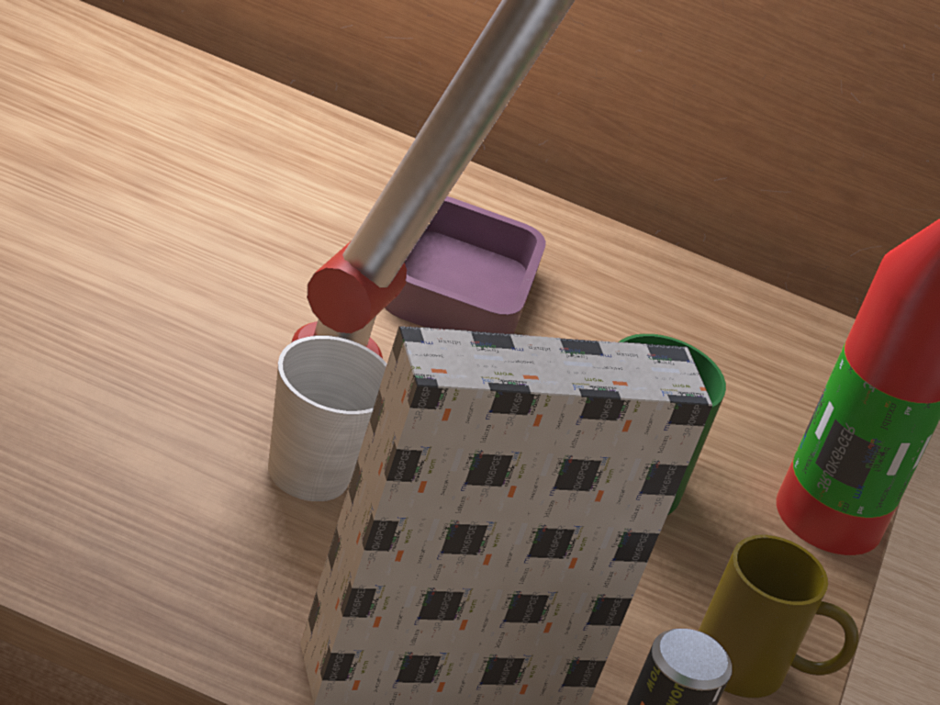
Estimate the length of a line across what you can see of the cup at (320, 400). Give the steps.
Real size ≈ 11.9 cm
Edge pixels: (291, 495), (340, 338)
Size in the image = √((340 - 291)² + (495 - 338)²) = 164 px
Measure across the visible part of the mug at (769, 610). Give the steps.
Real size ≈ 10.0 cm
Edge pixels: (740, 542), (794, 667)
Size in the image = √((794 - 740)² + (667 - 542)²) = 136 px
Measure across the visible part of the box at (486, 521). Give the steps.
Real size ≈ 20.3 cm
Edge pixels: (350, 479), (643, 570)
Size in the image = √((643 - 350)² + (570 - 479)²) = 307 px
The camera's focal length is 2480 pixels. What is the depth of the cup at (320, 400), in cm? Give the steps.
Depth = focal length · real size / size in the image = 2480 · 11.9 / 164 = 180.0 cm
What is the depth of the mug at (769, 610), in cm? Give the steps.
Depth = focal length · real size / size in the image = 2480 · 10.0 / 136 = 182.4 cm
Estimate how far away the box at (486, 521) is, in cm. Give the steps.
Depth = focal length · real size / size in the image = 2480 · 20.3 / 307 = 164.0 cm
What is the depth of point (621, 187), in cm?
224.6
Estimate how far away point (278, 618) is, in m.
1.69
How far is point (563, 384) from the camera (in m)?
1.51
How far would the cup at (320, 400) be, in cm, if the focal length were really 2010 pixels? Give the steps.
Depth = focal length · real size / size in the image = 2010 · 11.9 / 164 = 145.8 cm
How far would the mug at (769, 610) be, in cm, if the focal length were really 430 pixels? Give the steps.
Depth = focal length · real size / size in the image = 430 · 10.0 / 136 = 31.6 cm
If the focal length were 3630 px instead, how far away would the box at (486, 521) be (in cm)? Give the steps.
Depth = focal length · real size / size in the image = 3630 · 20.3 / 307 = 240.0 cm
